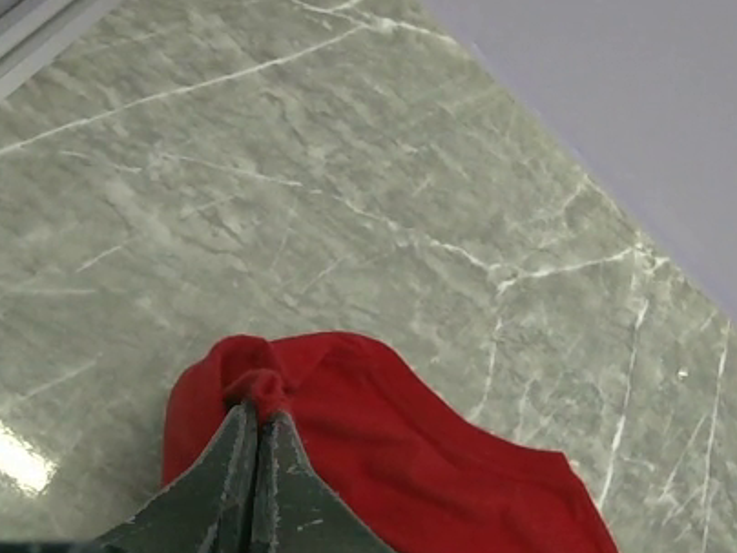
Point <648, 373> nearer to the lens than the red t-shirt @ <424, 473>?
No
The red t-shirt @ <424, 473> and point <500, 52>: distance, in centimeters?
35.0
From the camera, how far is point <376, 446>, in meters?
0.412
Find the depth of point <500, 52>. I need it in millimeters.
597
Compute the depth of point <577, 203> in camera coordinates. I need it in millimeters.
612
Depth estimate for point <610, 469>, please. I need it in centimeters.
53.5
